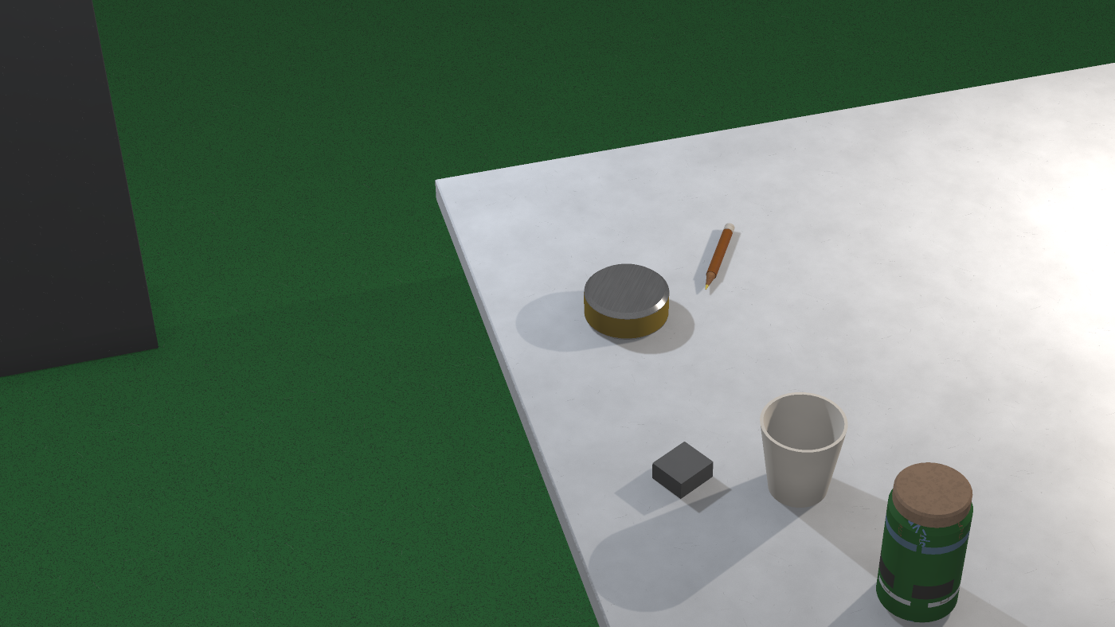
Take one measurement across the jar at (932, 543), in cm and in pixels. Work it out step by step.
Physical size ~ 6.7 cm
Endpoints: (883, 535), (966, 549)
Size in the image = sqrt((966 - 883)**2 + (549 - 535)**2) = 84 px
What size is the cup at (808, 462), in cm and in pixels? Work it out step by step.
Physical size ~ 10.1 cm
Endpoints: (800, 392), (814, 504)
Size in the image = sqrt((814 - 800)**2 + (504 - 392)**2) = 113 px
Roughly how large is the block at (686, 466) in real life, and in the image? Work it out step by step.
Physical size ~ 4.7 cm
Endpoints: (662, 484), (703, 455)
Size in the image = sqrt((703 - 662)**2 + (484 - 455)**2) = 50 px
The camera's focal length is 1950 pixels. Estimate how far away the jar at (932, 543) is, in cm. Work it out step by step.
Depth = focal length * physical size / size in the image = 1950 * 6.7 / 84 = 155.5 cm
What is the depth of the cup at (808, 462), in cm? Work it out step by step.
Depth = focal length * physical size / size in the image = 1950 * 10.1 / 113 = 174.3 cm
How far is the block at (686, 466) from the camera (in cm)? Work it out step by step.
Depth = focal length * physical size / size in the image = 1950 * 4.7 / 50 = 183.3 cm
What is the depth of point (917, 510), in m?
1.573
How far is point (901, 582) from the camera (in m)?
1.625
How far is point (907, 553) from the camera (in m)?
1.601
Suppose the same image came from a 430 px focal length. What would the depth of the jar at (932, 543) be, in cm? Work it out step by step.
Depth = focal length * physical size / size in the image = 430 * 6.7 / 84 = 34.3 cm
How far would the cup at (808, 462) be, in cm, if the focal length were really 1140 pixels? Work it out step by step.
Depth = focal length * physical size / size in the image = 1140 * 10.1 / 113 = 101.9 cm
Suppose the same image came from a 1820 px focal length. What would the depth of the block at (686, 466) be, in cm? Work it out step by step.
Depth = focal length * physical size / size in the image = 1820 * 4.7 / 50 = 171.1 cm
